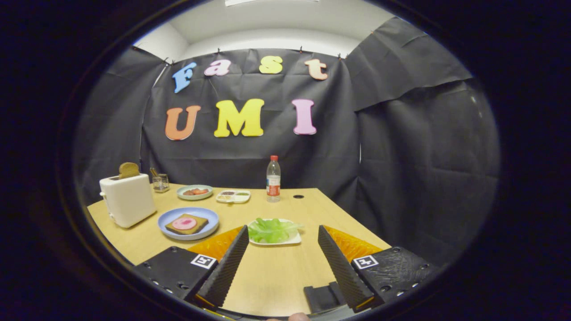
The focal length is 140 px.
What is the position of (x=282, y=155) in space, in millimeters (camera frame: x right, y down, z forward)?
(-52, -59, 989)

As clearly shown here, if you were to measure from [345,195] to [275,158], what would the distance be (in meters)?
0.707

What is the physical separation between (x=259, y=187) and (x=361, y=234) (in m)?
0.771

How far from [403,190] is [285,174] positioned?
77.9cm

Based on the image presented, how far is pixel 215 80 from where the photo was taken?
0.844m

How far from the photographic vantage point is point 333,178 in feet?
3.406

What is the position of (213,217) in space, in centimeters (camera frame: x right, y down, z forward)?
(-23.6, 19.2, 36.9)

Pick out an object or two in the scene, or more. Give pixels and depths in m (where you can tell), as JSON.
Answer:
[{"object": "leafy greens", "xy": [272, 229], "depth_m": 0.342}, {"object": "white tray", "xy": [292, 241], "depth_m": 0.301}, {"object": "tabletop", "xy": [276, 272]}, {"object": "toaster", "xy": [127, 199]}, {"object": "bread", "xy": [187, 224], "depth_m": 0.290}, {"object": "blue plate", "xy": [167, 217]}]

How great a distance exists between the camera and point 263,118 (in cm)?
96.1

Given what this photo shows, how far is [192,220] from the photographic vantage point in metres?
0.319

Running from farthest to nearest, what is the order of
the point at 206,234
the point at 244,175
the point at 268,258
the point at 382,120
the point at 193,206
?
the point at 244,175
the point at 382,120
the point at 193,206
the point at 206,234
the point at 268,258

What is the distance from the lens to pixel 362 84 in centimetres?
80.9

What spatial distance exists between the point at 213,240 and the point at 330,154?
1.016m

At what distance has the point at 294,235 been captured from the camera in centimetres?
32.6

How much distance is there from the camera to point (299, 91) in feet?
3.174

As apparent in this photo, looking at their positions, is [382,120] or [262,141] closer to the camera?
[382,120]

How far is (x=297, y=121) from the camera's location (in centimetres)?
98.0

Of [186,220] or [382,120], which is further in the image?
[382,120]
